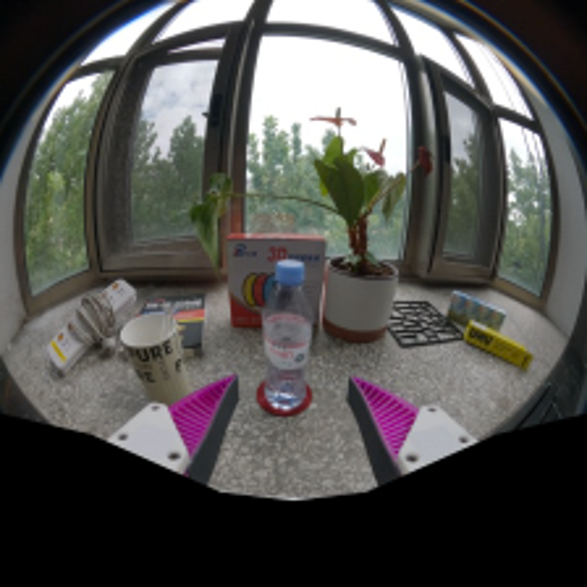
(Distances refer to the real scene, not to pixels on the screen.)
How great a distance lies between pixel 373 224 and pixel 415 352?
0.551 m

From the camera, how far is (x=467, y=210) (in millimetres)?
792

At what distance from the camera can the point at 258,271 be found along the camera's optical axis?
48.0 centimetres

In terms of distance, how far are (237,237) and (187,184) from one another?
15.84 inches

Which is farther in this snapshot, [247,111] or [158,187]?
[158,187]

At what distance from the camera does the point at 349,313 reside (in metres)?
0.469

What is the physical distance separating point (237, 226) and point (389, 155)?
64.5 centimetres

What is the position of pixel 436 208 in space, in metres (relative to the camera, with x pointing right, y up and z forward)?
(0.536, 0.318, 0.697)

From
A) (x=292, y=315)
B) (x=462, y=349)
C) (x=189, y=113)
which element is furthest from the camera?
(x=189, y=113)

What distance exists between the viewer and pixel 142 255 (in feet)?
2.164

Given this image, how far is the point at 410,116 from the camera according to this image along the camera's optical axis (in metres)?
0.624

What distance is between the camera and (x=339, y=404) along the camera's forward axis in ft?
1.073

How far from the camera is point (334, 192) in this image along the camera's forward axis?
16.08 inches

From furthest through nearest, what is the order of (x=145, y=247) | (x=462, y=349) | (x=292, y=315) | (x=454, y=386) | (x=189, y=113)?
(x=145, y=247) → (x=189, y=113) → (x=462, y=349) → (x=454, y=386) → (x=292, y=315)

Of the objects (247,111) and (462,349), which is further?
(247,111)

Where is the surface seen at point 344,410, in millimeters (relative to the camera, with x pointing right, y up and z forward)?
(78, -182, 317)

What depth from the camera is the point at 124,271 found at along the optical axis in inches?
26.21

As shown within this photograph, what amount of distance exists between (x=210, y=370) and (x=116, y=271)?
626 millimetres

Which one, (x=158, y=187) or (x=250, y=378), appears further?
(x=158, y=187)

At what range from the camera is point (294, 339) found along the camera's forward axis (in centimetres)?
25.8

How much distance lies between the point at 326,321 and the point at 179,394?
35.1cm

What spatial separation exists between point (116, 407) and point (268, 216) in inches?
28.82

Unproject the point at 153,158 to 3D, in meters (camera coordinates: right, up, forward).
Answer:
(-0.500, 0.477, 0.588)
